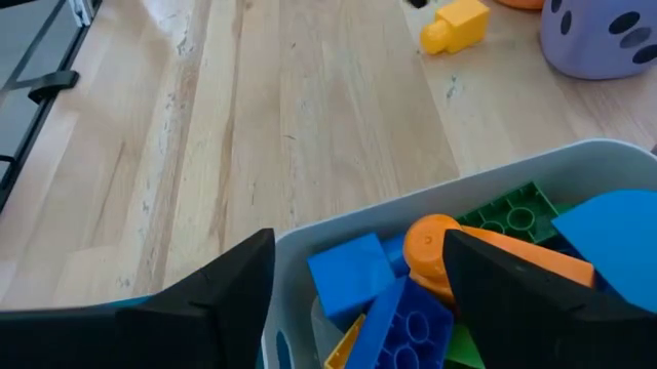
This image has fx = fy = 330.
With a tolerance of 1.4 inches, is the gripper pointed at the small blue plastic block at (402, 341)? Yes or no?
No.
With a tolerance of 1.1 inches, is the gripper pointed at the yellow block at (341, 353)? Yes or no?
No.
How much should the claw move across and up or down to aim at the white bin at (593, 167)?
4.9 inches to the right, 0.2 inches up.
How far is it, along the gripper's heading, from the fingertips to the small blue plastic block at (402, 341)?
Around 0.2 inches.
The yellow block at (341, 353) — depth?
Around 6.0 inches.
